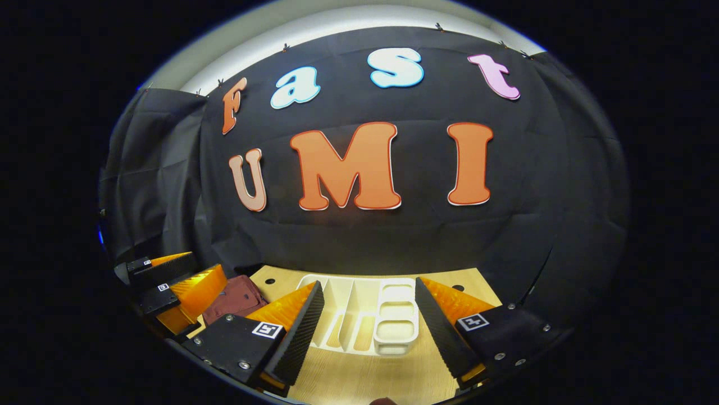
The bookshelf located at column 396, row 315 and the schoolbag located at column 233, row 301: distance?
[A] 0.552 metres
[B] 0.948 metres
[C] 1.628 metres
[A]
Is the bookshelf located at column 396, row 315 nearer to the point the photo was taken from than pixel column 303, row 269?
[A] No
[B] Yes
[B]
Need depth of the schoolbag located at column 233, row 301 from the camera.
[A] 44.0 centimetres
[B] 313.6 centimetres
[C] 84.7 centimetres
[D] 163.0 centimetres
[A]
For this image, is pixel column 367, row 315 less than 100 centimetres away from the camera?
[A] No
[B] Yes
[B]
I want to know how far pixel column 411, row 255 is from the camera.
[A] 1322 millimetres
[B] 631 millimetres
[B]
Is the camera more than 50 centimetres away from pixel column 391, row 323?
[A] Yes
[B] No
[B]
